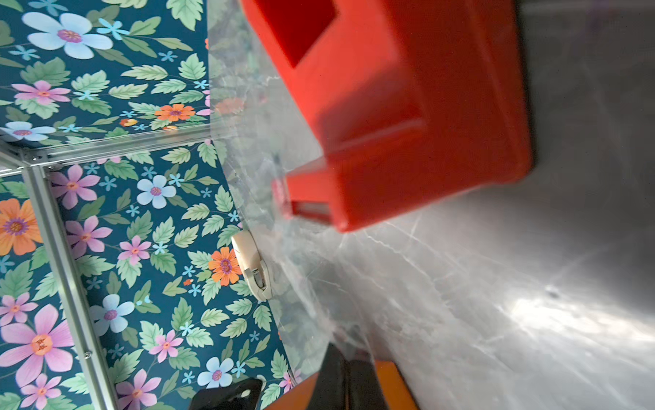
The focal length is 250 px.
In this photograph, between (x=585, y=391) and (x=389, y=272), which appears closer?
(x=585, y=391)

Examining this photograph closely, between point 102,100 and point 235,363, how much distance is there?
71.7cm

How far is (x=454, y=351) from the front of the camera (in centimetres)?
12.8

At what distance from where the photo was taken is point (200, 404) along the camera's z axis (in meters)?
0.264

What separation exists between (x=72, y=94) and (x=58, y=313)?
1.575ft

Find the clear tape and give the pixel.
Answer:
(301, 289)

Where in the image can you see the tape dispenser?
(414, 99)

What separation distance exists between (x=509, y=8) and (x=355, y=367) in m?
0.103

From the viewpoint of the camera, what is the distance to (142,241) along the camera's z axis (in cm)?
71.3

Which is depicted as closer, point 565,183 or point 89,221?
point 565,183

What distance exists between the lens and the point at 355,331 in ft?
0.768

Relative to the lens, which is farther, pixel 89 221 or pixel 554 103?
pixel 89 221

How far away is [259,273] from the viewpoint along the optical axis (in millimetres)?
587

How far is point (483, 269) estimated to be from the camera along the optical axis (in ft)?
0.327

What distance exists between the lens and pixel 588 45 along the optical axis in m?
0.057

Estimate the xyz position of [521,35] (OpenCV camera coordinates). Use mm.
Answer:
(57, -46, 67)

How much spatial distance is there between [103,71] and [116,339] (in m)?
0.597

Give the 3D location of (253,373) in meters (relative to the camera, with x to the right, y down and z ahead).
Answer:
(-0.224, 0.484, 0.779)

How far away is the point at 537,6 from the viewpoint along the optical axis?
63mm
